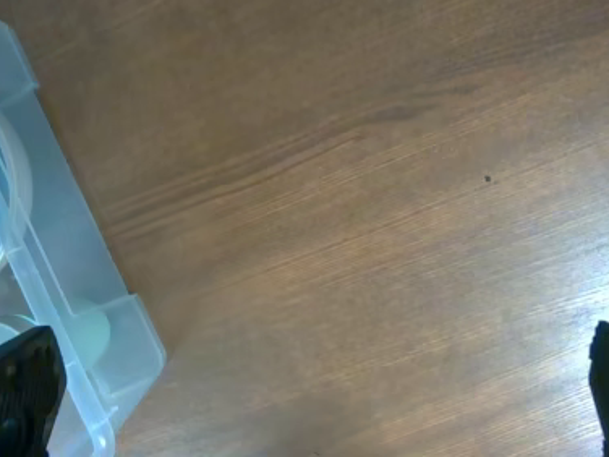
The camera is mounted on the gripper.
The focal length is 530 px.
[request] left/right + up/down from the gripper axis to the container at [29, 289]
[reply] 18.2 centimeters to the left; 14.0 centimeters down.
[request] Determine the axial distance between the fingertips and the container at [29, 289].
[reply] 19.6 centimeters.
